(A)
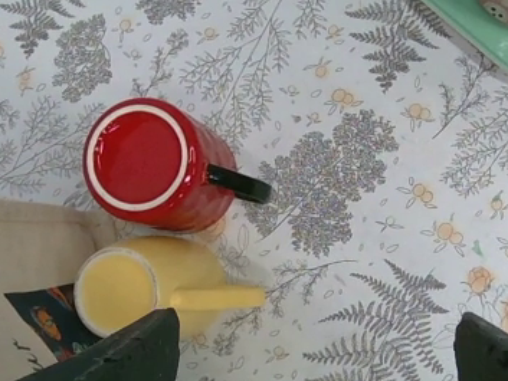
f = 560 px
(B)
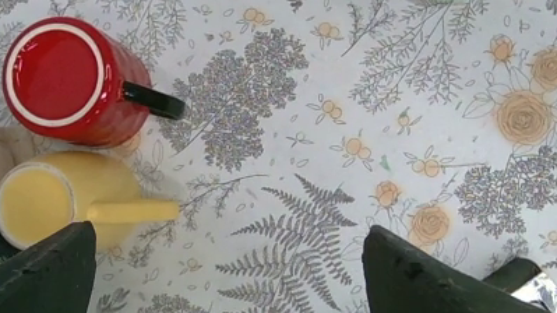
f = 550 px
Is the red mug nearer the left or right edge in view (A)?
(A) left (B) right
A

